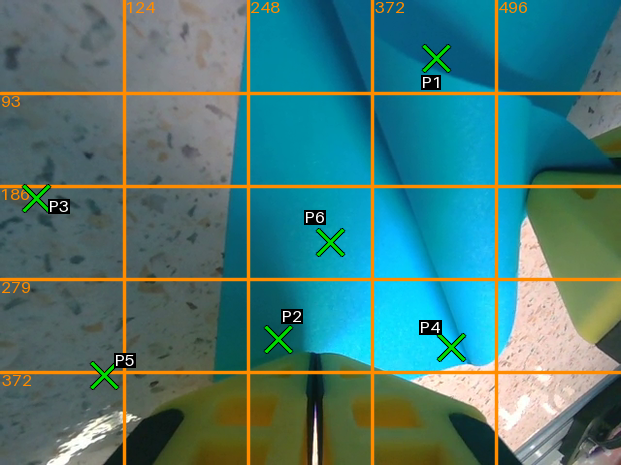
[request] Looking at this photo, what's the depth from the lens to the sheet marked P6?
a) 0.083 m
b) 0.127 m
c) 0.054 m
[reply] a) 0.083 m
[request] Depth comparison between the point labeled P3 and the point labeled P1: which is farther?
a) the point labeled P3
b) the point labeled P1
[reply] b) the point labeled P1
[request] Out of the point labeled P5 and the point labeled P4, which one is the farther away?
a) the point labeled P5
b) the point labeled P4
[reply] b) the point labeled P4
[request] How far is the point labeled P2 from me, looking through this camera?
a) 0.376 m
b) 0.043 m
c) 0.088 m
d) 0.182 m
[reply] c) 0.088 m
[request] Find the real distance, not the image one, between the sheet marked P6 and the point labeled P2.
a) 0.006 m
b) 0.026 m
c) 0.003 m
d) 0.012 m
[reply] b) 0.026 m
